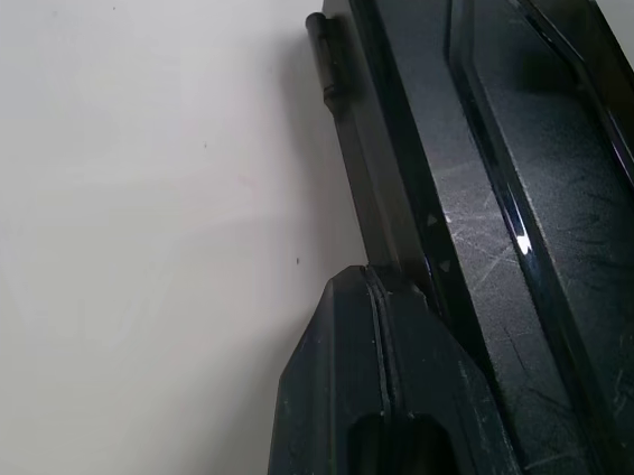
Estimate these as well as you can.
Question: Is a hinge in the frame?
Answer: Yes

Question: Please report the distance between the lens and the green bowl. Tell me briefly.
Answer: I'd need a view that shows the green bowl, and this one doesn't.

